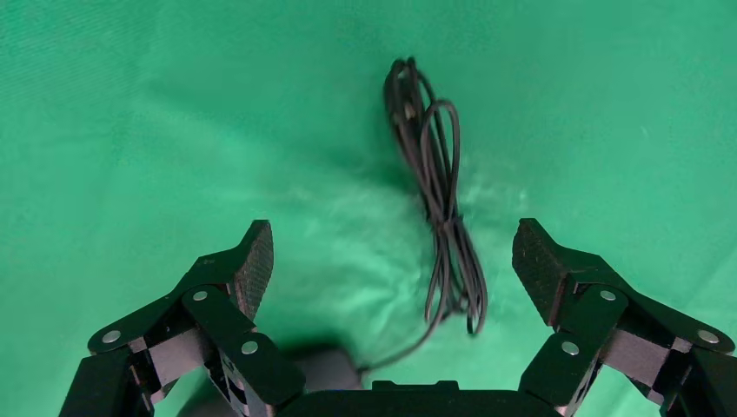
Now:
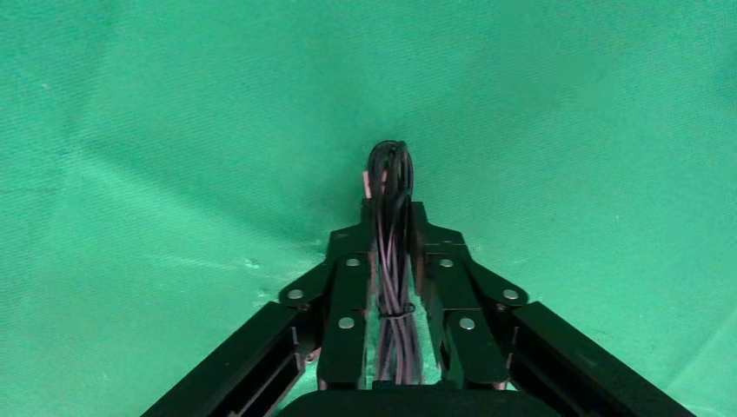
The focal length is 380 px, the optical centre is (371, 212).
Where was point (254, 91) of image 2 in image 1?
[299, 25]
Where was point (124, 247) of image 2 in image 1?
[187, 185]
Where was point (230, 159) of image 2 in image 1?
[280, 93]
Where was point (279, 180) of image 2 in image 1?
[326, 111]
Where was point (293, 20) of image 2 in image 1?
out of view
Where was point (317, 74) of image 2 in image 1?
[356, 5]
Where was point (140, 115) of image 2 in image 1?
[196, 55]
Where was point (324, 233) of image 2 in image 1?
[369, 161]
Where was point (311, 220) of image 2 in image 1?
[356, 149]
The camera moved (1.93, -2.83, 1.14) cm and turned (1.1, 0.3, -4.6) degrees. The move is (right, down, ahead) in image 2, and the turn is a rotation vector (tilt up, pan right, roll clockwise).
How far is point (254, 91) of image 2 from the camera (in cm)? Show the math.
In image 1: (299, 25)
Lens distortion: small
With the camera's turn undone = (299, 25) rotated by (-1.1, -0.3, 4.6) degrees = (312, 29)
Shift in y = 29 - 91 = -62 px
Pixels from centre = 29 - 212 = -183 px
Depth = (focal length · move down - pixels from centre · move ahead) / shift = (380 · (-2.83) - (-183) · 1.14) / (-62) = (-1075.4 - (-208.62)) / (-62) = -866.78 / (-62) = 14.0 cm
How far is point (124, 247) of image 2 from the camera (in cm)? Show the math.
In image 1: (187, 185)
Lens distortion: small
With the camera's turn undone = (187, 185) rotated by (-1.1, -0.3, 4.6) degrees = (187, 178)
Shift in y = 178 - 247 = -69 px
Pixels from centre = 178 - 212 = -34 px
Depth = (focal length · move down - pixels from centre · move ahead) / shift = (380 · (-2.83) - (-34) · 1.14) / (-69) = (-1075.4 - (-38.76)) / (-69) = -1036.64 / (-69) = 15.0 cm
